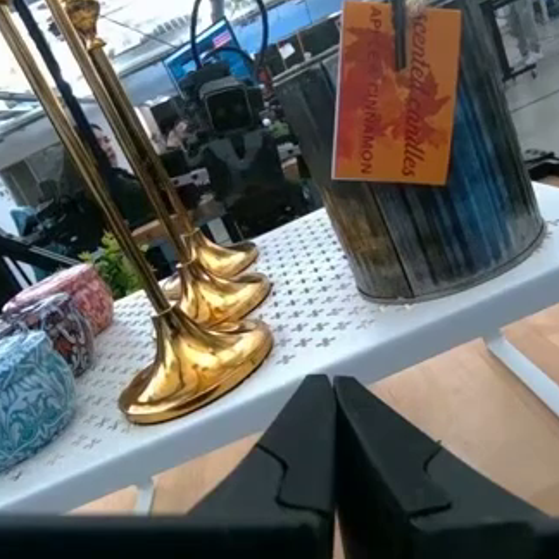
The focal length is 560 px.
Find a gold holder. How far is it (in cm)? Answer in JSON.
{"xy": [206, 358], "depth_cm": 21.0}
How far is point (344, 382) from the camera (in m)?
0.10
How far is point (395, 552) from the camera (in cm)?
6.5
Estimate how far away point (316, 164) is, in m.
0.20
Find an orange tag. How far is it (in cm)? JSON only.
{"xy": [394, 119], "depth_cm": 16.3}
